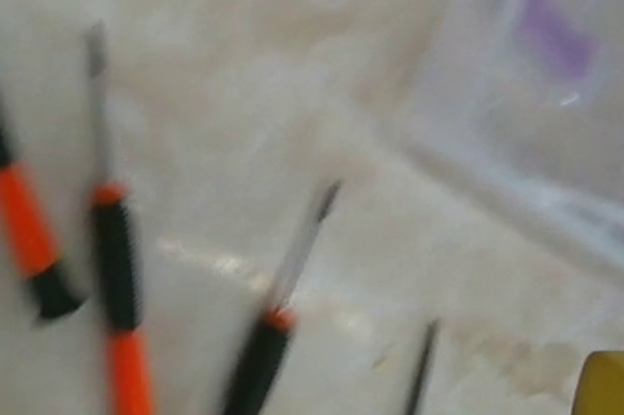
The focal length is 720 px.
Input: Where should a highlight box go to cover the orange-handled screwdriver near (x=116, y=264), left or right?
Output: left
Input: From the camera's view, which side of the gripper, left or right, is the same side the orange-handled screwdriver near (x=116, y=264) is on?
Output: left
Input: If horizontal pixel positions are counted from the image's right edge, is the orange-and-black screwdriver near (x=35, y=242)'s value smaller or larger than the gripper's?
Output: larger
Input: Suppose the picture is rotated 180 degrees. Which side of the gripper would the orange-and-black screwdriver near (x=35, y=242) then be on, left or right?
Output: right
